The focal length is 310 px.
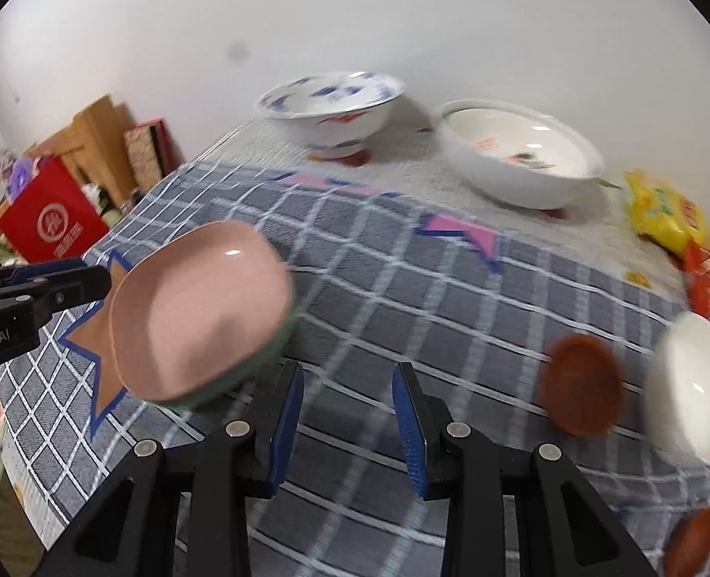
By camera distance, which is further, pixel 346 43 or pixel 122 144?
pixel 122 144

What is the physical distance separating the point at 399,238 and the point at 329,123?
0.148 metres

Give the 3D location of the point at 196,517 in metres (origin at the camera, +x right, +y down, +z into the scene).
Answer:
(-0.031, 0.045, 0.043)

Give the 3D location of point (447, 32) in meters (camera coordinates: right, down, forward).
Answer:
(0.122, -0.335, 0.291)

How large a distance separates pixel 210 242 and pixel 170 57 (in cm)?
54.3

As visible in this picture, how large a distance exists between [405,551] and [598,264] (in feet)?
0.925

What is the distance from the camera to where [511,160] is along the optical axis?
12.95 inches

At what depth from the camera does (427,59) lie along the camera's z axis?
1.091ft

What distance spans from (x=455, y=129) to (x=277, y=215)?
0.753ft

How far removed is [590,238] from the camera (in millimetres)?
261

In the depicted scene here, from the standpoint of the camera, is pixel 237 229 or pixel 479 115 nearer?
pixel 237 229

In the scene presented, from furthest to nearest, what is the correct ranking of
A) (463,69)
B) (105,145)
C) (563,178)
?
1. (105,145)
2. (463,69)
3. (563,178)

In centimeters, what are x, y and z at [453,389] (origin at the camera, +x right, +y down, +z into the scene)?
(6.4, 6.5, 18.5)

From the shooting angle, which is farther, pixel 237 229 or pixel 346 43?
pixel 346 43

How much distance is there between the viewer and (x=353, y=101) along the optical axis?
39.4 centimetres

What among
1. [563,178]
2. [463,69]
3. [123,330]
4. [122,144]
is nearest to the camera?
[123,330]

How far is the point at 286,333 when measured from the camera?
0.638ft

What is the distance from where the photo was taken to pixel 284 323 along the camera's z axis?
0.186m

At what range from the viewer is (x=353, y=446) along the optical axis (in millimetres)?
161

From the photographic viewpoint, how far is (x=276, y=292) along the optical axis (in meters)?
0.204

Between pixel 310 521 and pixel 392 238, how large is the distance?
0.221 metres

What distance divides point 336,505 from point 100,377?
0.743ft

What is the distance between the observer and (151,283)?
0.229 m
